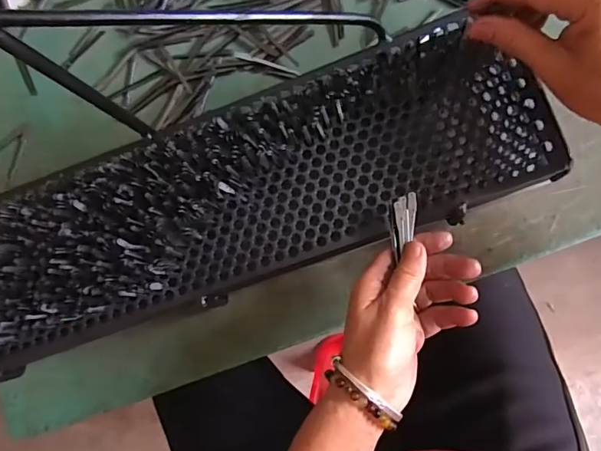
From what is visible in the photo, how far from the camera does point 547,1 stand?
0.27 metres

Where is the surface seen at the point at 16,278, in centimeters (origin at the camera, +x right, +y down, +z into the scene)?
(-22.6, 4.3, 38.0)

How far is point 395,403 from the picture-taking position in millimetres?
290

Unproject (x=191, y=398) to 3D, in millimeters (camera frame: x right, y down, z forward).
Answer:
(-121, 193, 511)

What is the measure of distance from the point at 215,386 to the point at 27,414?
0.585 feet

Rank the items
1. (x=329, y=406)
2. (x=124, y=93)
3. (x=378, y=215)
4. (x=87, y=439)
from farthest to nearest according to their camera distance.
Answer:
1. (x=87, y=439)
2. (x=124, y=93)
3. (x=378, y=215)
4. (x=329, y=406)

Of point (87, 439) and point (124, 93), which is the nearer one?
point (124, 93)

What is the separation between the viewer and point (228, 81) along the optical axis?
462mm

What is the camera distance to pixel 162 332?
0.45m

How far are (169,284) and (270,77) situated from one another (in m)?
0.22

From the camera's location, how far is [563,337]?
3.036 feet

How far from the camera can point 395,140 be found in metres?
0.36

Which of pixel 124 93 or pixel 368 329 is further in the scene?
pixel 124 93

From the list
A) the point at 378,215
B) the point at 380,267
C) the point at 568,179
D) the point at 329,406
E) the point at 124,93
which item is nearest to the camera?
the point at 329,406

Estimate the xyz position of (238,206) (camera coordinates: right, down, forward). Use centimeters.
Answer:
(-4.9, -1.4, 37.4)

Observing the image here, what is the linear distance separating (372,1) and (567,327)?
2.623ft

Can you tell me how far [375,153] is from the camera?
0.36 m

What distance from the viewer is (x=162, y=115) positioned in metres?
0.47

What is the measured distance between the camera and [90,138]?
520 millimetres

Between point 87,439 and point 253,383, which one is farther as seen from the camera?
point 87,439

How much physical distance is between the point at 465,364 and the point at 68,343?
359 millimetres

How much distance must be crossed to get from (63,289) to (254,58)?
0.27 metres

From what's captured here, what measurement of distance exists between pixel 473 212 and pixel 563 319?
2.245 feet
